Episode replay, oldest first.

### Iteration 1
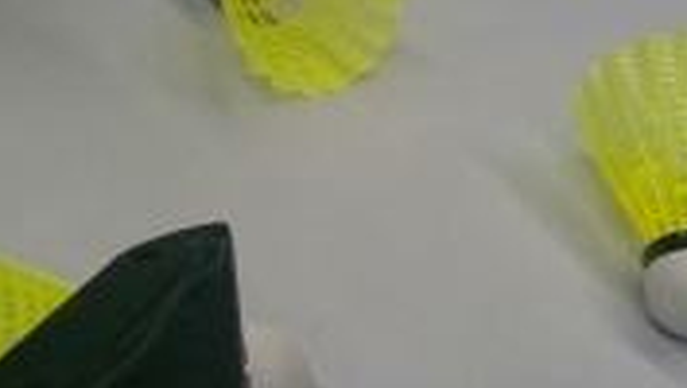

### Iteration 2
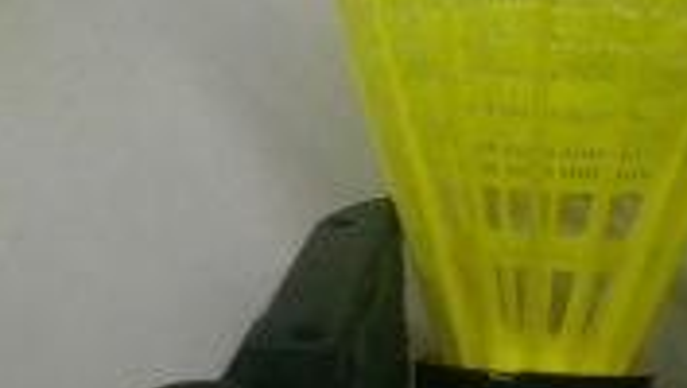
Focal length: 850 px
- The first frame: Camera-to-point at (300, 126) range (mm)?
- It's roughly 271 millimeters from the lens.
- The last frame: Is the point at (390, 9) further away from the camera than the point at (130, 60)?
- no
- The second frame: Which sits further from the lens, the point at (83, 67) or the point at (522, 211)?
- The point at (83, 67) is further away.
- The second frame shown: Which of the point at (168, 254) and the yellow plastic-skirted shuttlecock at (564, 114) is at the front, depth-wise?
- The yellow plastic-skirted shuttlecock at (564, 114) is nearer.
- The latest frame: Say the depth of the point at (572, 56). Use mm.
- About 71 millimeters.
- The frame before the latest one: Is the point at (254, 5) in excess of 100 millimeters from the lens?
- yes
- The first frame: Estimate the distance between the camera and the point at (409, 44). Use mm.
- Estimated at 313 millimeters.
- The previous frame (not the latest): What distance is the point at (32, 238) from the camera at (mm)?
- 226 millimeters or so.
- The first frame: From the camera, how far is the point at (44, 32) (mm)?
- It's roughly 292 millimeters from the lens.
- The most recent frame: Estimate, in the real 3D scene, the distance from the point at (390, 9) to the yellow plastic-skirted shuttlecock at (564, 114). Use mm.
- About 19 millimeters apart.
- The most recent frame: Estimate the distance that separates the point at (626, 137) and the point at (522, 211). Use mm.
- approx 11 millimeters
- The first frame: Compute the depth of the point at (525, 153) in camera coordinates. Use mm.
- The camera is 272 millimeters from the point at (525, 153).
